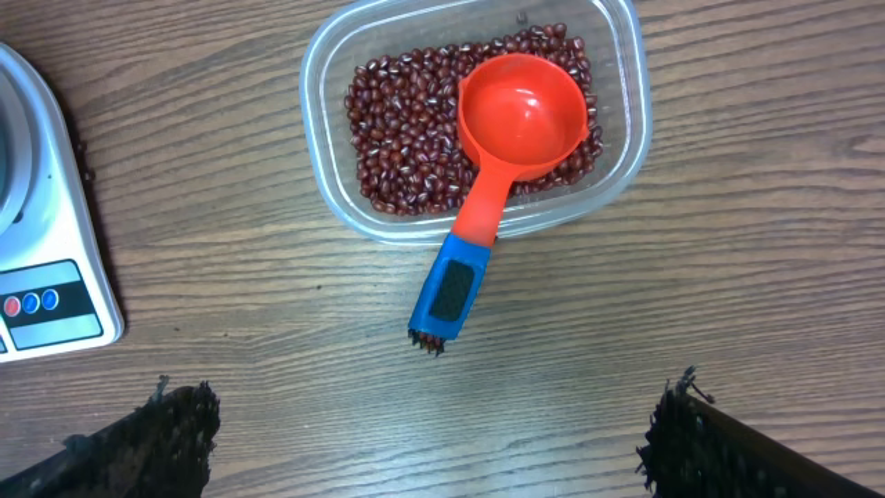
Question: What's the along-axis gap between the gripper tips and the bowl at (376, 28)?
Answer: around 170 mm

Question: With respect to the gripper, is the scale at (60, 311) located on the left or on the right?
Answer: left

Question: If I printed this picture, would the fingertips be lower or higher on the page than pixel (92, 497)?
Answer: higher

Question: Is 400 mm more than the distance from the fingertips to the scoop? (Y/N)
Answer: Y

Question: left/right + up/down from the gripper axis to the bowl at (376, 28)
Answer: 31 mm left / 77 mm up

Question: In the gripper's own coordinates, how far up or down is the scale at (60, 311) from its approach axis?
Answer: 94 mm down

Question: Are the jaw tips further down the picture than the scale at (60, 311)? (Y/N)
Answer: Y

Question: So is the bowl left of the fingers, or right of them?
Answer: left

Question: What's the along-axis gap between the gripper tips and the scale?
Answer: around 181 mm

